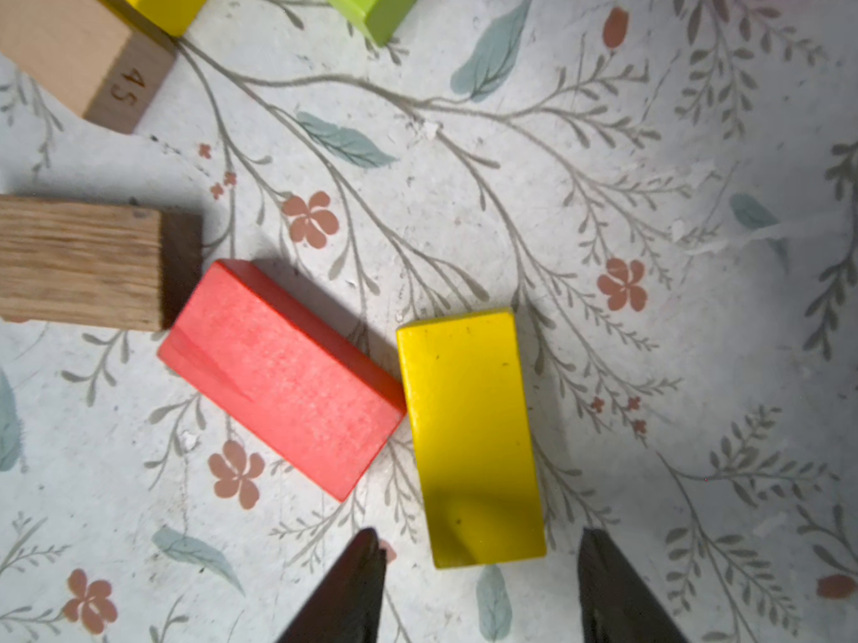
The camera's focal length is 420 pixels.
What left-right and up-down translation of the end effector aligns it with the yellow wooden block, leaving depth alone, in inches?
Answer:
0.2 left, 0.6 up
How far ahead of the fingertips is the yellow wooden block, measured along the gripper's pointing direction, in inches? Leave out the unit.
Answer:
0.8
